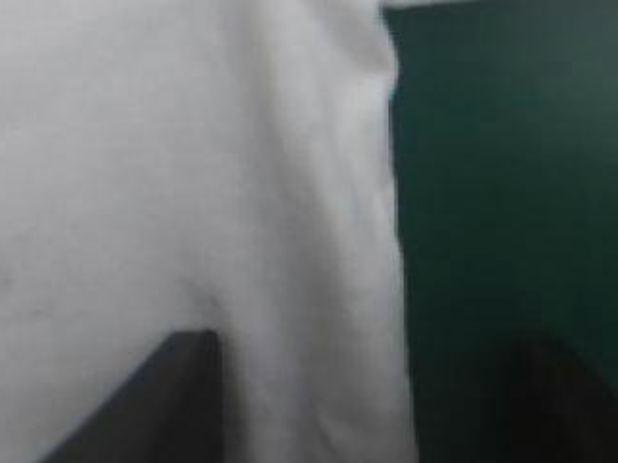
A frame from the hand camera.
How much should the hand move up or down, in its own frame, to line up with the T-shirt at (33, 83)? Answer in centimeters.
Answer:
up: 4.0 centimeters
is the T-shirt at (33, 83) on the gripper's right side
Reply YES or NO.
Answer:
NO
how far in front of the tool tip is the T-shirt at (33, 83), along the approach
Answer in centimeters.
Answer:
0.9 centimeters
